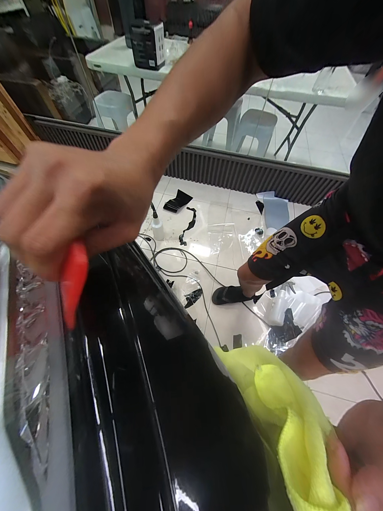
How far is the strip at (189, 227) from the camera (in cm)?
141.9
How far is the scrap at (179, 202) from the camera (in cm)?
154.3
